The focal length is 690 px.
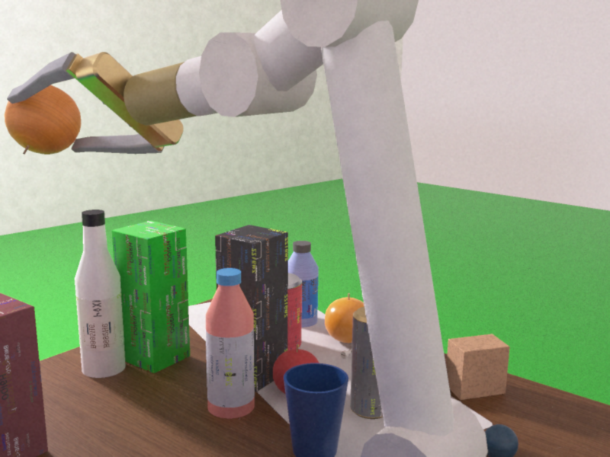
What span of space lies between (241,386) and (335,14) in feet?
1.794

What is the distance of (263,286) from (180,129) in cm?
29.3

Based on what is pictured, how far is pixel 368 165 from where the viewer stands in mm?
447

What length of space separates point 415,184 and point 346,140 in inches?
2.22

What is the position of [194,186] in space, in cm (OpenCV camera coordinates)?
(-81.0, -30.6, 505.2)

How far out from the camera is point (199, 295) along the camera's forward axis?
3.200 m

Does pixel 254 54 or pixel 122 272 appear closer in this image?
pixel 254 54

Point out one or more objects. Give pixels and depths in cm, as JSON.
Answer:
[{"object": "bottle", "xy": [98, 302], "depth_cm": 93.2}]

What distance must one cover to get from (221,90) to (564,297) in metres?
3.016

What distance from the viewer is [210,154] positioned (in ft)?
16.688

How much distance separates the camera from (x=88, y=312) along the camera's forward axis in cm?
93.6

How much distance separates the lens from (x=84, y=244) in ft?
3.056

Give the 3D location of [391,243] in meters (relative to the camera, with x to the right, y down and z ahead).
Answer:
(0.057, 0.010, 0.451)

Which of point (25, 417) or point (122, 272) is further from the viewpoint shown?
point (122, 272)

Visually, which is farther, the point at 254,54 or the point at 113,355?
the point at 113,355

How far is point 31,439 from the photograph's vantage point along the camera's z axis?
2.508 feet

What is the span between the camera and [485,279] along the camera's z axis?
3.469 m

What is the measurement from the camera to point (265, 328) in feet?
3.010
